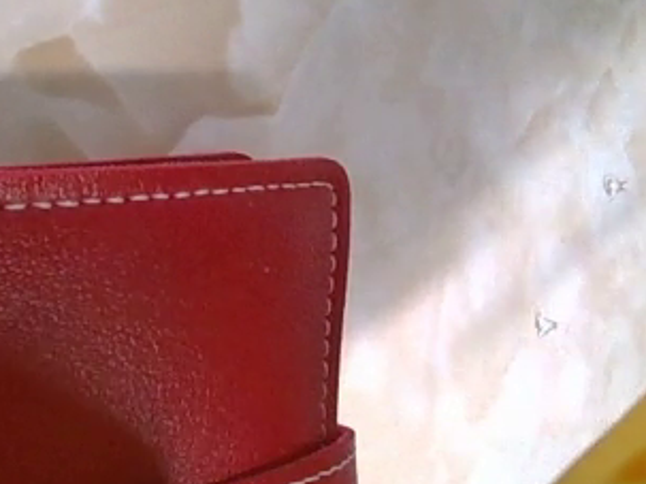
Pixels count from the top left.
Depth to the spot at pixel (x=463, y=224), please. (Unit: cm)
17.8

How far is the spot at pixel (x=28, y=163) from where the picture was taken, in cm?
9.7

Distance of the spot at pixel (x=367, y=195) from the lens, in cm?
15.1

